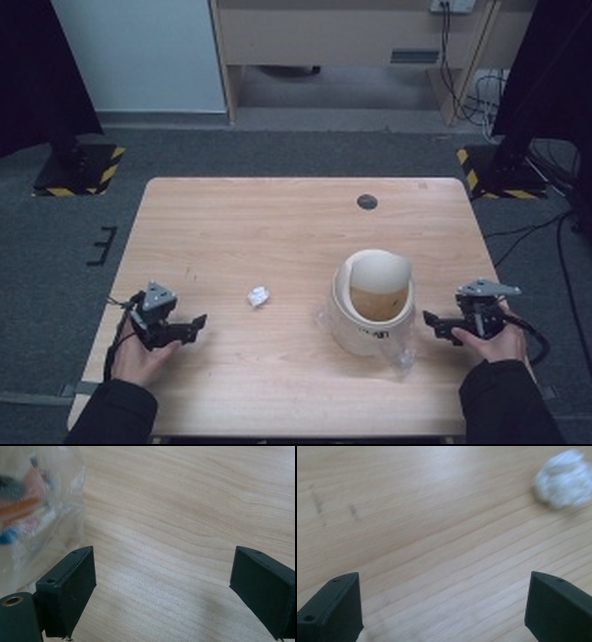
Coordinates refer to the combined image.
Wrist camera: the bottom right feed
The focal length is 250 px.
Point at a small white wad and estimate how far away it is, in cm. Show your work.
Location: (567, 484)
Edge pixels: (548, 461), (583, 502)
Apparent span = sqrt((583 - 548)^2 + (502 - 461)^2) = 54 px
Actual span: about 3.6 cm
Depth = focal length * actual span / apparent span = 250 * 3.6 / 54 = 16.7 cm
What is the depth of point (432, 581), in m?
0.15
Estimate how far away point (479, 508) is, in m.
0.18
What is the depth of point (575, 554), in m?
0.16
